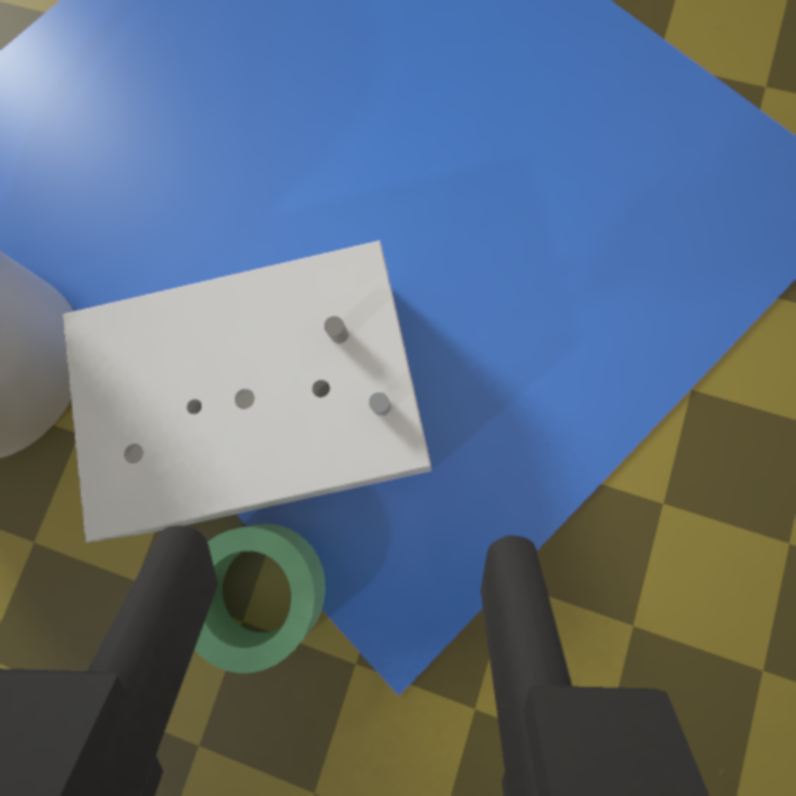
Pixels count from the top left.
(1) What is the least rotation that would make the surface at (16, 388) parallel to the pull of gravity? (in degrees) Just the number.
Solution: 5
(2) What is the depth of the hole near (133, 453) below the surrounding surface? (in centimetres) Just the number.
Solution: 0.4
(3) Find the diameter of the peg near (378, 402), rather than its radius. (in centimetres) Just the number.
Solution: 0.6
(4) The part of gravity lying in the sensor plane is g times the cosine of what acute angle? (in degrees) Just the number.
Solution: 79
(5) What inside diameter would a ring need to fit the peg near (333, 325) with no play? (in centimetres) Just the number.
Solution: 0.6
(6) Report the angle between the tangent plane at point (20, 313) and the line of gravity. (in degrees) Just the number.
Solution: 5
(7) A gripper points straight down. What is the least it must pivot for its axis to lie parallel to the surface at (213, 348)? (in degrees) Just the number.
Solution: 90
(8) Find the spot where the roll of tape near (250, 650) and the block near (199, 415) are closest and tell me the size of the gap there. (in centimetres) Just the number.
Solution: 0.6
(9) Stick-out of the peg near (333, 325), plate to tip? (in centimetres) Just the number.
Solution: 0.9
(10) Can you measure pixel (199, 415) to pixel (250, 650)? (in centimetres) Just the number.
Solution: 8.1
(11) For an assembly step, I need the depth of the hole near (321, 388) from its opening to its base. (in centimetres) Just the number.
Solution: 0.9
